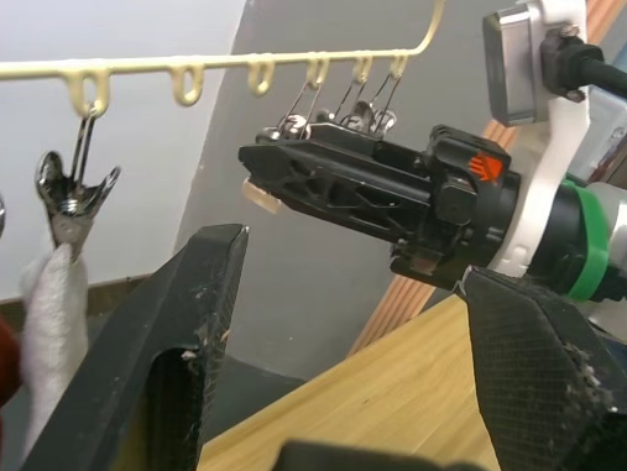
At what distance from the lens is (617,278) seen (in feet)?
0.610

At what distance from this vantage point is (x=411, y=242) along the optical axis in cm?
19.2

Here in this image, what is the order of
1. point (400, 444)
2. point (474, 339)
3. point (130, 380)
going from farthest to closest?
point (400, 444)
point (474, 339)
point (130, 380)

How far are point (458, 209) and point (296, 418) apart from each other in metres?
0.275

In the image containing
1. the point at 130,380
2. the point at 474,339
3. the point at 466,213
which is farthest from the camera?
the point at 466,213

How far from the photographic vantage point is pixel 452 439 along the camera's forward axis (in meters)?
0.408

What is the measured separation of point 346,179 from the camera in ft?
0.580

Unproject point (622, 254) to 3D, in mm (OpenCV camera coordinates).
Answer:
(127, 8, 194)

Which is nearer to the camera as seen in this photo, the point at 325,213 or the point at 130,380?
the point at 130,380

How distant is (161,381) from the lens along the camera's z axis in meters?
0.065

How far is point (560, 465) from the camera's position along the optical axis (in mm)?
67

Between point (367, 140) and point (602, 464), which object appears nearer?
point (602, 464)

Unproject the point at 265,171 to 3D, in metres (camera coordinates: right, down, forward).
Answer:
(-0.018, -0.024, 0.183)

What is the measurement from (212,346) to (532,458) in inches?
2.01

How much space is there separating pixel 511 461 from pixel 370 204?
0.116 m

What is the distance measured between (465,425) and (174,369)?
1.380 ft

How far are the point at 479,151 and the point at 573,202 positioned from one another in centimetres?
4.6

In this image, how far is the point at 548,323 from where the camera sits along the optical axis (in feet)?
0.244

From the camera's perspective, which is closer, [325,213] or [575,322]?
[575,322]

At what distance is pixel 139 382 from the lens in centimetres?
6.2

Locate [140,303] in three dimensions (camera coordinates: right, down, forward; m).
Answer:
(-0.025, 0.010, 0.072)

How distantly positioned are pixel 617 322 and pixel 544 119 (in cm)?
9.4

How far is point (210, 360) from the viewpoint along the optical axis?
2.62 inches
